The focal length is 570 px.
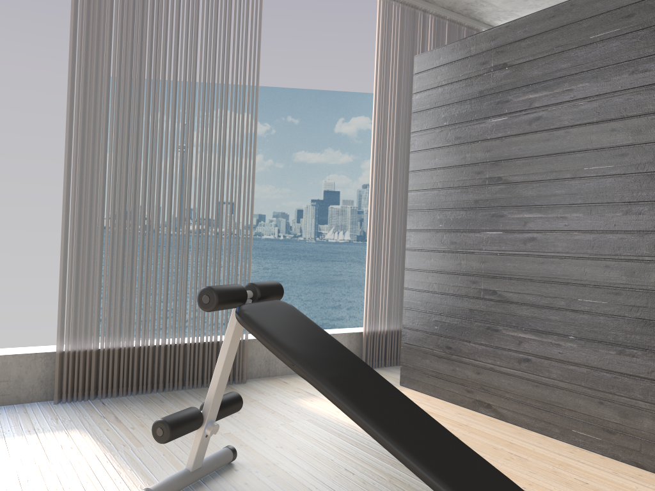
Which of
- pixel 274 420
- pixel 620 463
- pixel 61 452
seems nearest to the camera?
pixel 61 452

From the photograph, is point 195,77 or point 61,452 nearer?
point 61,452

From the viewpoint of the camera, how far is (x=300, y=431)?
2.71 metres

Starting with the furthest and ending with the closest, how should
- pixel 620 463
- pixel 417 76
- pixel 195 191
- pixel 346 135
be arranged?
pixel 346 135, pixel 417 76, pixel 195 191, pixel 620 463

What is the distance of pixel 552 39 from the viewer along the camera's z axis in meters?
2.84

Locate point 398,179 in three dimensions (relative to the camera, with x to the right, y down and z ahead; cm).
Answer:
(53, -49, 423)

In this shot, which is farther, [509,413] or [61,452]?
[509,413]

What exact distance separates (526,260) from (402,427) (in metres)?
1.55

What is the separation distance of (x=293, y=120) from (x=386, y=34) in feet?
95.9

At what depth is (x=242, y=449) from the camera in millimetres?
2434

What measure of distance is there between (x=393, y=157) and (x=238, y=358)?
1836 millimetres

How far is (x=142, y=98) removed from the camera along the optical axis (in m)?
3.17

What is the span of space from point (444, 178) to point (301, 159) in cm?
2979

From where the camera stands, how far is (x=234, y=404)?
85.8 inches

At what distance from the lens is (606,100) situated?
2599 mm

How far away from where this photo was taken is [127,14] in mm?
3124

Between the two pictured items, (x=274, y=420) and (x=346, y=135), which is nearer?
(x=274, y=420)

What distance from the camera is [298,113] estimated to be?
32769 mm

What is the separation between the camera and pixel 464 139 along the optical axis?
3.30m

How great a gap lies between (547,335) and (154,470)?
191 centimetres

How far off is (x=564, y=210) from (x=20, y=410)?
2.86 m

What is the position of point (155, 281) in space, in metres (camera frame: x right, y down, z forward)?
(-0.99, 0.21, 3.25)

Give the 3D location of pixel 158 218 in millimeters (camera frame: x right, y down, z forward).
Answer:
(-970, -156, 3263)
